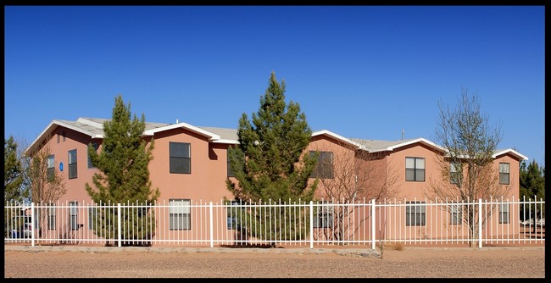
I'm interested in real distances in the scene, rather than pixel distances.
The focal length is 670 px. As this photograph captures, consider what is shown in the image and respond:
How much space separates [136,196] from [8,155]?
10569 millimetres

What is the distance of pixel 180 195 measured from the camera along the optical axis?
26.2m

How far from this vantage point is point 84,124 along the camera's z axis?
28.3 metres

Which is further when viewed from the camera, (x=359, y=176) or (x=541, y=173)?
(x=541, y=173)

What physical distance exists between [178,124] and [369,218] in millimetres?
9968

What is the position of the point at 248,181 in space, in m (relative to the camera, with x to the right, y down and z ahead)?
(-0.95, 1.43, 23.86)

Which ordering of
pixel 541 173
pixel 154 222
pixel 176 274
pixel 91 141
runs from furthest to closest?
pixel 541 173, pixel 91 141, pixel 154 222, pixel 176 274

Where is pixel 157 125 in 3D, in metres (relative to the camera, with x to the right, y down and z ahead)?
(-4.92, -0.65, 27.84)

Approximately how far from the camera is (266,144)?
77.4 feet

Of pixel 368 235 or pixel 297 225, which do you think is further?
pixel 368 235

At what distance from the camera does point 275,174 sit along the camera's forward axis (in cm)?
2352

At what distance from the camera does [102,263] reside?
15.9 metres

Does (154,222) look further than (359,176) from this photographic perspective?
No

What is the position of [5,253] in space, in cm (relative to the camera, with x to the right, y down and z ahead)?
(-756, 315, 1877)

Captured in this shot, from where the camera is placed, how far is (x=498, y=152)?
33.9 meters

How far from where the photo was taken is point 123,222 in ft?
69.1

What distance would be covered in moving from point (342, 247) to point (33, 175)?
14.2 metres

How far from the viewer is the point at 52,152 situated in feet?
94.6

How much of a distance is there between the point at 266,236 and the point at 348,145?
934cm

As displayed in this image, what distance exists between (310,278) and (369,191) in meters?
17.8

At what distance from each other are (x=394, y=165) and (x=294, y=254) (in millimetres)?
14678

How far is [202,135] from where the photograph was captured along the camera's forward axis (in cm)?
2673

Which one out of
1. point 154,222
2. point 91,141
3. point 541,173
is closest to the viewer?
point 154,222
